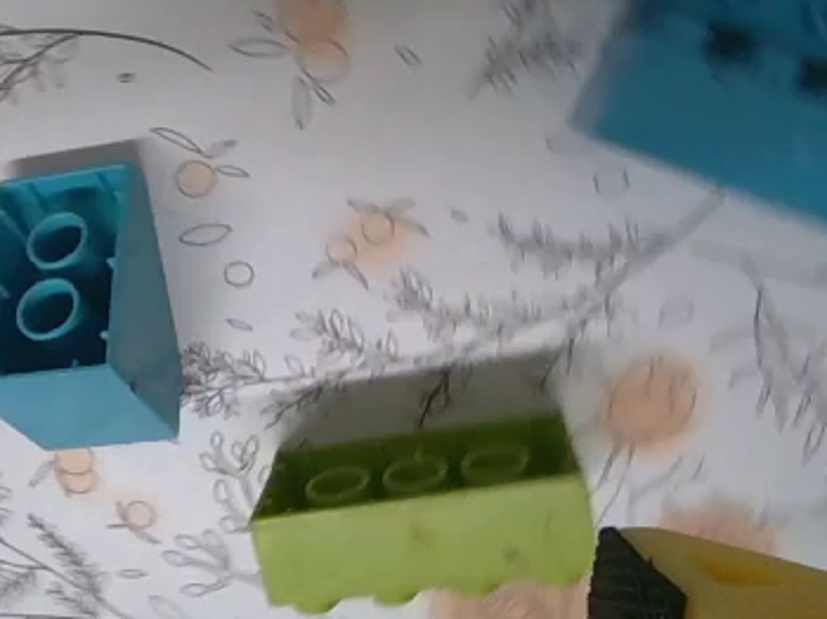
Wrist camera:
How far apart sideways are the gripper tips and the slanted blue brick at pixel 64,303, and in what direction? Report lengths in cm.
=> Left: 4.3 cm.
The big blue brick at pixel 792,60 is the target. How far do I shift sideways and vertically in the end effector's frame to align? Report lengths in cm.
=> Right: 8.6 cm; up: 3.2 cm.
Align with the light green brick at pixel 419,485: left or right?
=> Right.
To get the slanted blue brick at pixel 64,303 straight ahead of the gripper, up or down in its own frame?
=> Down.
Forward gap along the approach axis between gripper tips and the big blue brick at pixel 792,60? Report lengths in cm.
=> 8.1 cm.
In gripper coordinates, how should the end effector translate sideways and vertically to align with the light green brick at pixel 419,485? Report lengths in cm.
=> Right: 2.7 cm; down: 5.1 cm.
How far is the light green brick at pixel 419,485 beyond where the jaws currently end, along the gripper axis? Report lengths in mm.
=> 72 mm.
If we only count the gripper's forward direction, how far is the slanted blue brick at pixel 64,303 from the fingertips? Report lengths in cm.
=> 9.1 cm.
